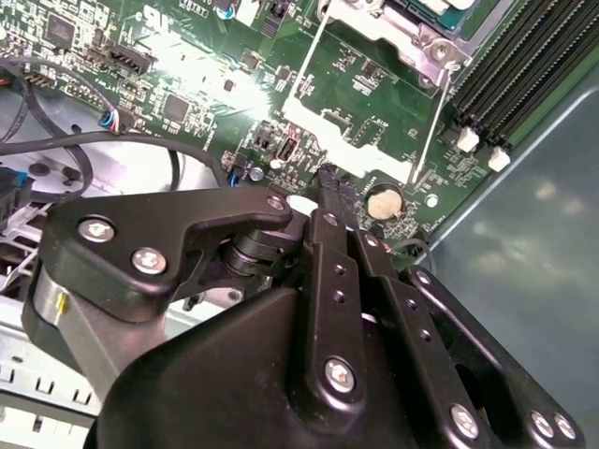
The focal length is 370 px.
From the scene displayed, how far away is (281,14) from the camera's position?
0.148 metres

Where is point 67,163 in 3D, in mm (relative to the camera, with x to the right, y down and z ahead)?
(-140, -36, 223)

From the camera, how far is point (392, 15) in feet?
0.509

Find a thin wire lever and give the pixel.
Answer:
(428, 139)

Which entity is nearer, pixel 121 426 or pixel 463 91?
pixel 121 426

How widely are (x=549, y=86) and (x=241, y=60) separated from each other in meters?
0.145

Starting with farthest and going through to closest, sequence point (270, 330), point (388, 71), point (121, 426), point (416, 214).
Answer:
1. point (416, 214)
2. point (388, 71)
3. point (270, 330)
4. point (121, 426)

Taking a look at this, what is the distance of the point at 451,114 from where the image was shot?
17.6cm

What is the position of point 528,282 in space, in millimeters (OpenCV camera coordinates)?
(126, 33, 201)

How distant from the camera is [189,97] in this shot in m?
0.184

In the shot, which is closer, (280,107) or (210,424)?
(210,424)

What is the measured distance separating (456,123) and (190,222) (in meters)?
0.138

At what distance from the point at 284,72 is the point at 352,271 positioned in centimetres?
11.7

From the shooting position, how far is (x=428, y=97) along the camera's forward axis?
18.0 cm

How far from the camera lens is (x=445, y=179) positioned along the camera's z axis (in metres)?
0.206

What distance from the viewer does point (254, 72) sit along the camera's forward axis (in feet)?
0.579

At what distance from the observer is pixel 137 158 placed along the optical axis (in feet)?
0.715

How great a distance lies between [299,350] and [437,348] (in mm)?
34
